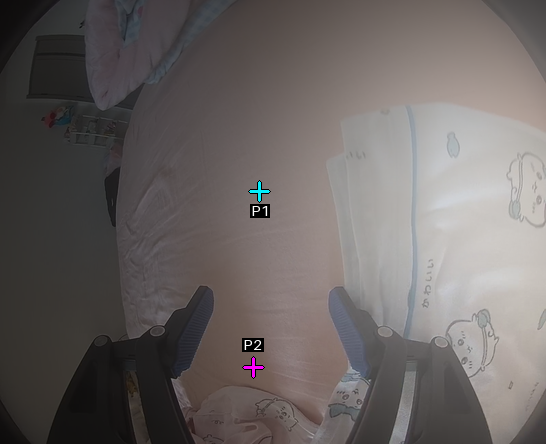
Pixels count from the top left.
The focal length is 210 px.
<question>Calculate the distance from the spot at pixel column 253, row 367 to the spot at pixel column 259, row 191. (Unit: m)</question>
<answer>about 0.173 meters</answer>
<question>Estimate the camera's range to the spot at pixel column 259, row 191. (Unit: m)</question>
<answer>about 0.185 meters</answer>
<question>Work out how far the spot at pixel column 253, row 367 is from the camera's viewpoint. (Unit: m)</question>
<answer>about 0.185 meters</answer>
